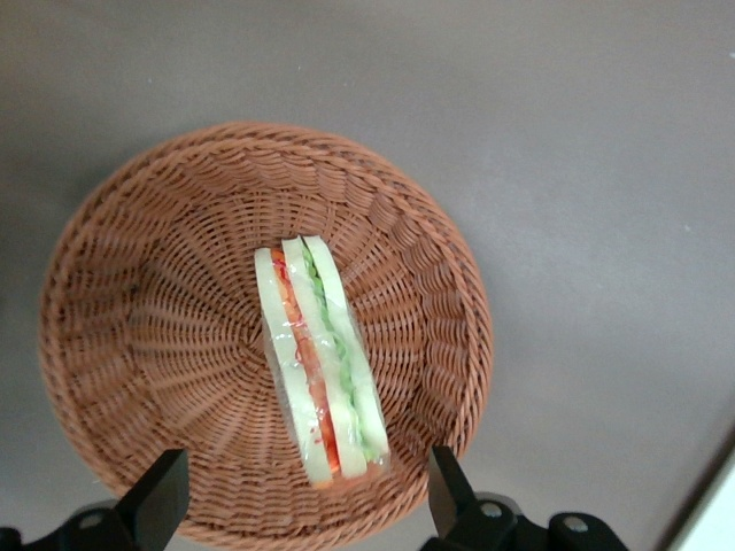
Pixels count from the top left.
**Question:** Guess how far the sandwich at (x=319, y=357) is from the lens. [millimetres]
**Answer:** 243 millimetres.

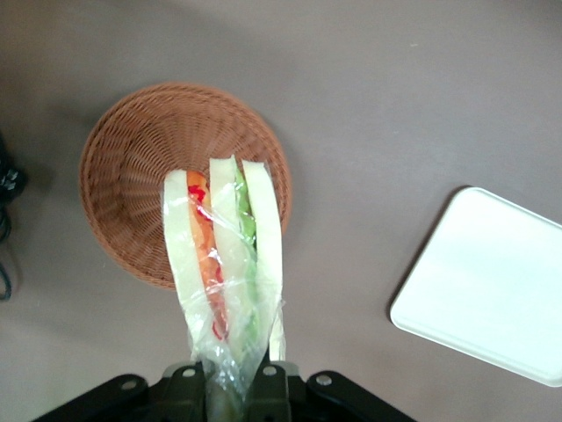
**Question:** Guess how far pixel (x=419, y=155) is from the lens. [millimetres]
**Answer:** 514 millimetres.

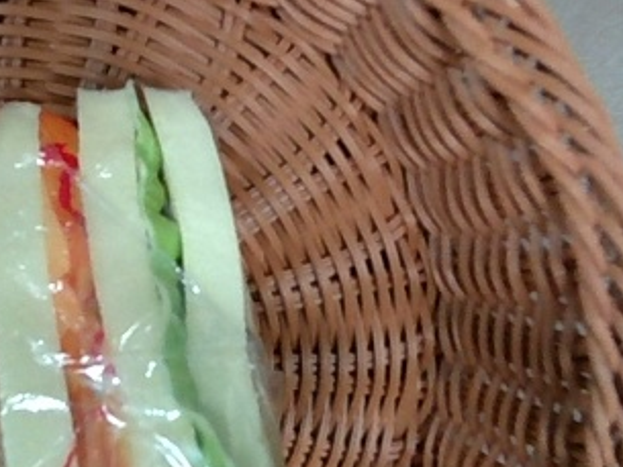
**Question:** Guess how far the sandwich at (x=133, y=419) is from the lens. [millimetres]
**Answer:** 134 millimetres.

